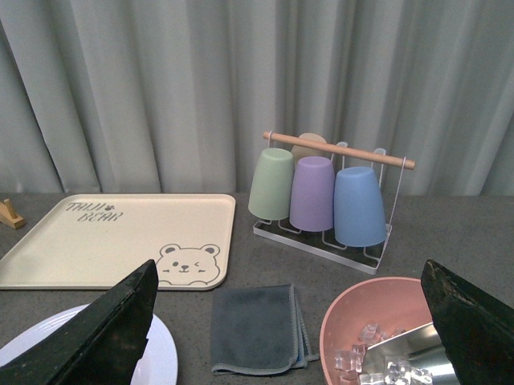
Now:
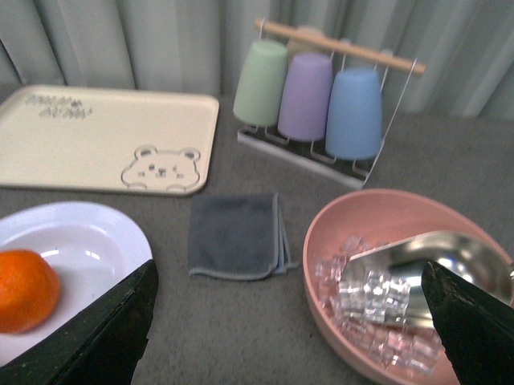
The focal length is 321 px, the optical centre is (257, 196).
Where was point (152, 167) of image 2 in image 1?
[175, 263]
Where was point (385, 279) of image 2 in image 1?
[406, 370]
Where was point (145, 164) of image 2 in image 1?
[170, 261]
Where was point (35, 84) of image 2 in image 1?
[76, 193]
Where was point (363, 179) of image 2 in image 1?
[375, 263]
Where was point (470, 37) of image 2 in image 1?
[455, 128]
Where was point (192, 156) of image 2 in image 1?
[212, 251]
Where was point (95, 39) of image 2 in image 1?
[128, 154]
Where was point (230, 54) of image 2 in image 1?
[244, 157]
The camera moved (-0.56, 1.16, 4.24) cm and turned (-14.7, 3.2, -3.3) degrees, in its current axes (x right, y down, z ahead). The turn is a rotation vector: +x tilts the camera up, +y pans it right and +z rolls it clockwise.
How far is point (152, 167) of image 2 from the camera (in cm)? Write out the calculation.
In image 1: (175, 263)
Lens distortion: small
Without the rotation = (175, 263) rotated by (14.7, -3.2, 3.3) degrees = (156, 175)
Shift in y = 175 - 167 = 8 px, too small to triangulate
Depth by eye ≈ 49.8 cm
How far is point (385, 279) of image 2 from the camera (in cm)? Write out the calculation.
In image 1: (406, 370)
Lens distortion: small
Without the rotation = (406, 370) rotated by (14.7, -3.2, 3.3) degrees = (365, 279)
Shift in x = 365 - 385 = -20 px
Pixels from centre = 365 - 257 = 108 px
Depth = (focal length · move right - pixels from centre · move ahead) / shift = (321 · (-0.56) - 108 · 4.24) / (-20) = (-179.76 - 457.92) / (-20) = -637.68 / (-20) = 31.9 cm
